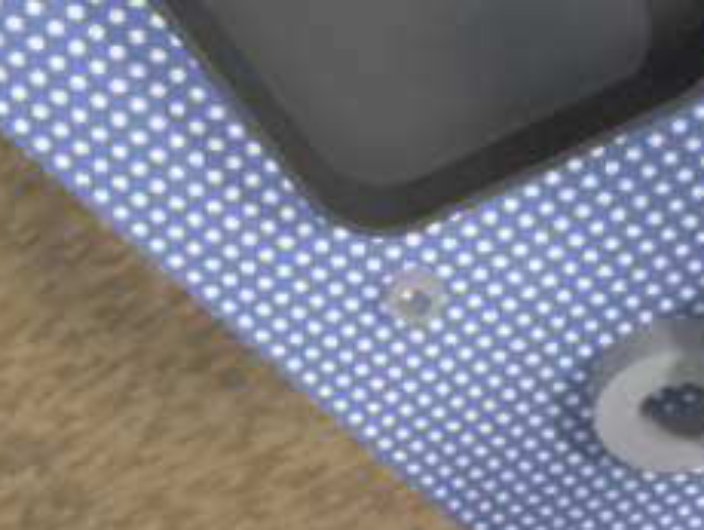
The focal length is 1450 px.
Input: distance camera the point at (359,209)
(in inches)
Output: 19.4 inches
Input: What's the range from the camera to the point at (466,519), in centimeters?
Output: 61.6 centimeters
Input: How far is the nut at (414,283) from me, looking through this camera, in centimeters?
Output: 52.4 centimeters
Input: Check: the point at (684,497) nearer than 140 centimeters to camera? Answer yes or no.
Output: yes
